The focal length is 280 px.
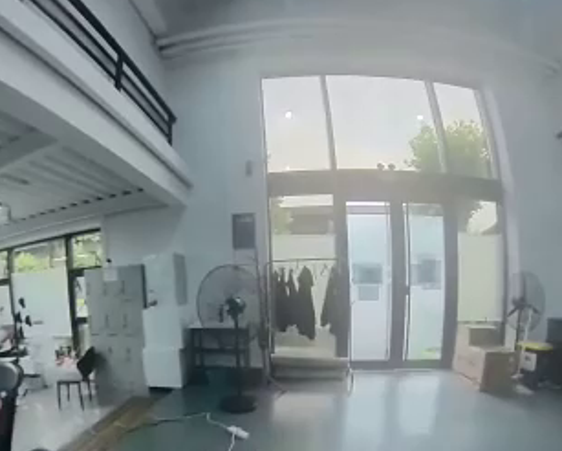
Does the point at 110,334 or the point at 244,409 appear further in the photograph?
the point at 110,334

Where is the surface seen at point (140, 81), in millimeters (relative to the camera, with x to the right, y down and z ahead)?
(-1516, -1752, 2968)

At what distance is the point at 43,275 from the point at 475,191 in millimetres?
6972

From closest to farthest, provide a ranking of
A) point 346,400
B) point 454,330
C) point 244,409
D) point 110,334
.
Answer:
point 244,409
point 346,400
point 110,334
point 454,330

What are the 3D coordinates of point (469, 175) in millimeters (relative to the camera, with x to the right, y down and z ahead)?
(2719, -858, 3908)

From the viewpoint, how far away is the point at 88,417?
6.950 feet

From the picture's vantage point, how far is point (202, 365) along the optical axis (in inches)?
118.90

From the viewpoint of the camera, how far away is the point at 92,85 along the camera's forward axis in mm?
1702

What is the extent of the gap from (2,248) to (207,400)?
4983 mm

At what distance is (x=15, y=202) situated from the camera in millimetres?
2831

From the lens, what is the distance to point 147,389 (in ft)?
8.956

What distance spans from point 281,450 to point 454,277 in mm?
3281

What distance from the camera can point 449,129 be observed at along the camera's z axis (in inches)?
159.66

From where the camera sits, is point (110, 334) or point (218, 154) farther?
point (218, 154)

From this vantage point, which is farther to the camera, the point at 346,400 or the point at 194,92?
the point at 194,92

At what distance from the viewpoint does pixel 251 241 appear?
3445 mm

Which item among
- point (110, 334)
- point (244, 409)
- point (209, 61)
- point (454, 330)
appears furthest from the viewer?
point (209, 61)

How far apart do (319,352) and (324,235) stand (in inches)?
61.05

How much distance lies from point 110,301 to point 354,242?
326.3 centimetres

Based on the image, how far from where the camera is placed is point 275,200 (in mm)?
3835

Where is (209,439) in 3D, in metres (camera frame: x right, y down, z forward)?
(-0.517, 1.629, 1.654)

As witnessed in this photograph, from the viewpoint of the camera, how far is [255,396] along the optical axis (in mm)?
2548

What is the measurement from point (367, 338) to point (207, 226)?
2562mm
